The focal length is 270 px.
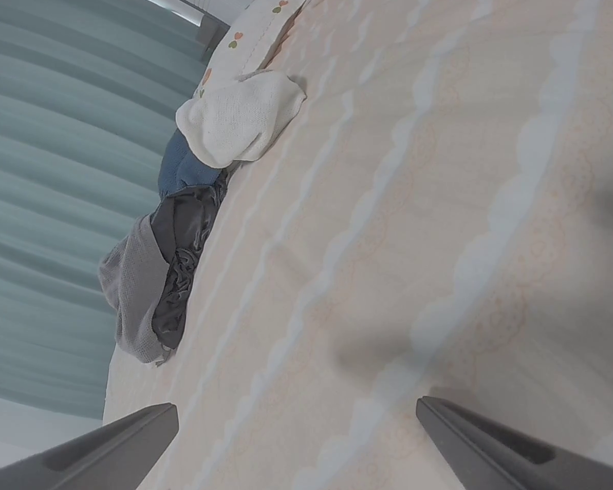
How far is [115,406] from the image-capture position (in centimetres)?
70.8

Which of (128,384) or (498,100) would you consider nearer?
(498,100)

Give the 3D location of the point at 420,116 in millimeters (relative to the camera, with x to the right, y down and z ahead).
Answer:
(68, -77, 147)

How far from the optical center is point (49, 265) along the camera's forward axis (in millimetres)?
1232

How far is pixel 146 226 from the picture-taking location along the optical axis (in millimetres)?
353

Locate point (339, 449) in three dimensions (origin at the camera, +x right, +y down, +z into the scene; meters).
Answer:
(0.018, 0.098, 0.106)

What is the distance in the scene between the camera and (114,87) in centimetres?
107.3

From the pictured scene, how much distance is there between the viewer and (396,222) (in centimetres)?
13.4

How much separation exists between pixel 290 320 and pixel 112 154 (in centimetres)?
155.9

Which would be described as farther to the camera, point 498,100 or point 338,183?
point 338,183

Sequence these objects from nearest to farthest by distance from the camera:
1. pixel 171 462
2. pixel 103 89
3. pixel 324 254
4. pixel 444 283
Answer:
pixel 444 283 < pixel 324 254 < pixel 171 462 < pixel 103 89

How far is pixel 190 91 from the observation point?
1.275 meters

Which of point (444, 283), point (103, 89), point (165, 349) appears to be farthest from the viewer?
point (103, 89)

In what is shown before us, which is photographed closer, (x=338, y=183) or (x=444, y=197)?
(x=444, y=197)

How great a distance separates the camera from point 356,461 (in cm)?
9.7

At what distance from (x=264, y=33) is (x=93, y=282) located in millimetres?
1731

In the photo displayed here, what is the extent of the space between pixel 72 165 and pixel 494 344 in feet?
5.735

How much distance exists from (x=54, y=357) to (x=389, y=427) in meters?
2.533

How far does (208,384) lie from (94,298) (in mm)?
1823

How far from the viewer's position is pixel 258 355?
0.185 meters

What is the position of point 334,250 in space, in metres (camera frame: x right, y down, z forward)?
(0.017, 0.003, 0.164)

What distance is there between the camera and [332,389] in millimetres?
125

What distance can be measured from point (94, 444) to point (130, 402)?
695 millimetres
